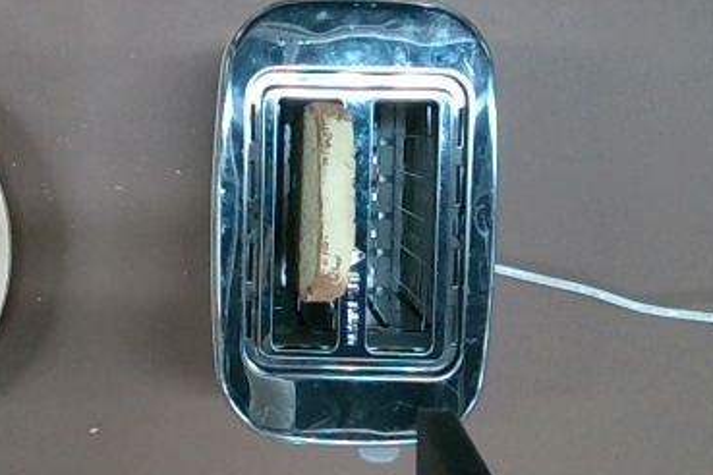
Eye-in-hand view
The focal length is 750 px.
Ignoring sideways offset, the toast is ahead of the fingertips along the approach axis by 234mm.
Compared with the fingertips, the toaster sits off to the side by 36mm right.
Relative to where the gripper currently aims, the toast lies 55mm right and 8mm up.
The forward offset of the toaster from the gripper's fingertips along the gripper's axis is 243mm.
